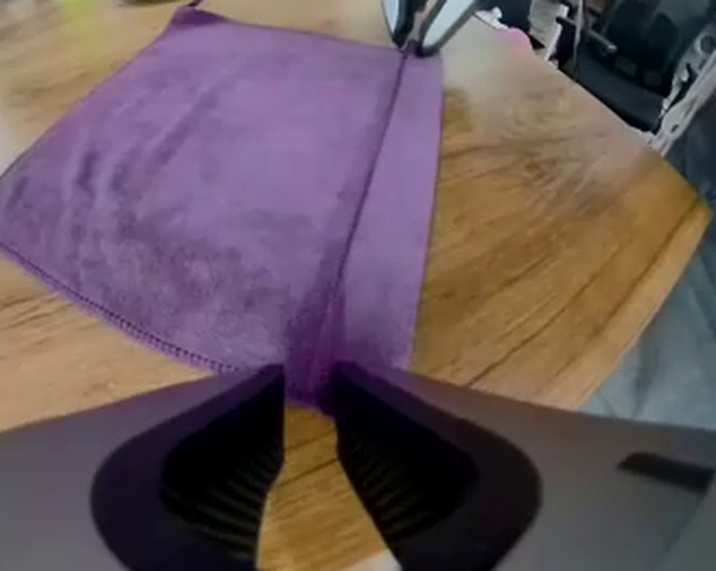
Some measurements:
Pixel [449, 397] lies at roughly 9 cm from the camera.
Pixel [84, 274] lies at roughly 12 cm from the camera.
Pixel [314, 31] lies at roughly 25 cm from the camera.
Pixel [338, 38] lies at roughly 24 cm from the camera.
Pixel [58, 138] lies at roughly 15 cm from the camera.
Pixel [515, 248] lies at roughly 17 cm from the camera.
